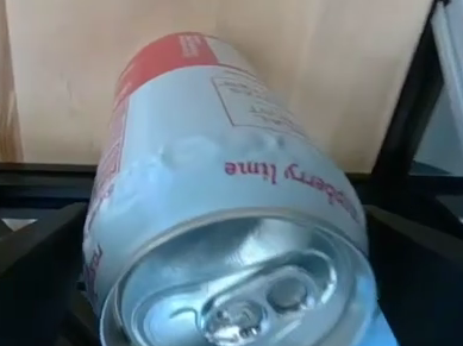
Operator: Relative to the gripper, how far over to the left or right is the loose canned beverage seen at column 221, row 212 (millimeters)? A rough figure will do.
Robot: Left by 4 millimeters
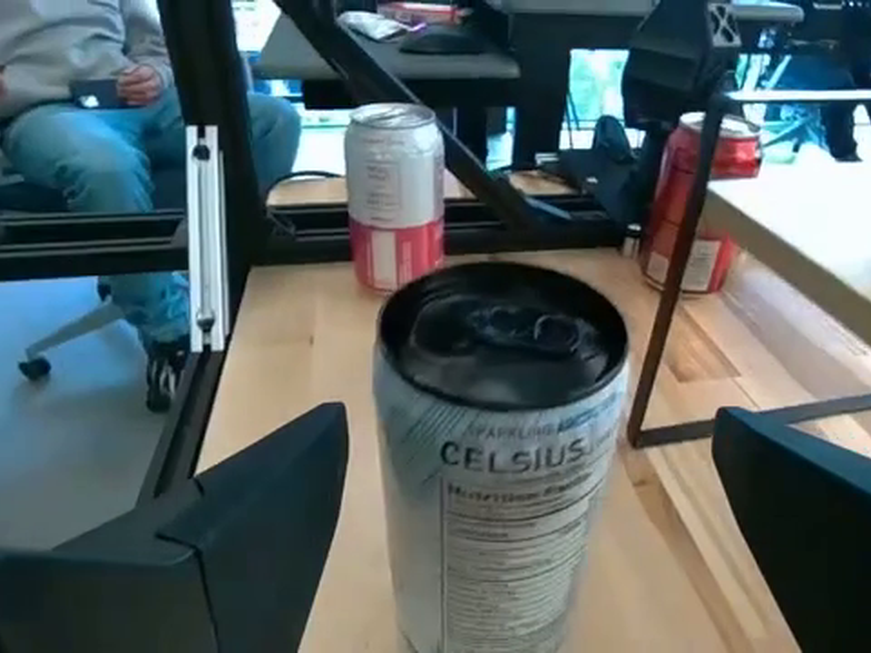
Operator: Relative to the gripper, how far over to the left or right is the can seen at column 503, row 452 (millimeters)? A rough figure will do.
Robot: Left by 8 millimeters
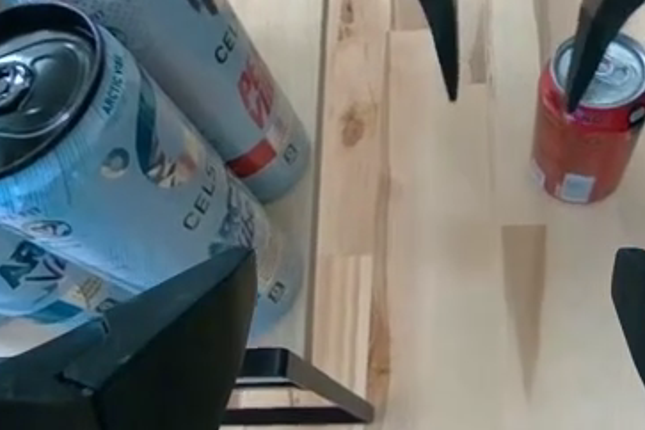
Operator: Relative to the gripper, how far over to the left or right is the red can seen at column 592, row 121 (millimeters)? A rough figure will do.
Robot: Right by 104 millimeters
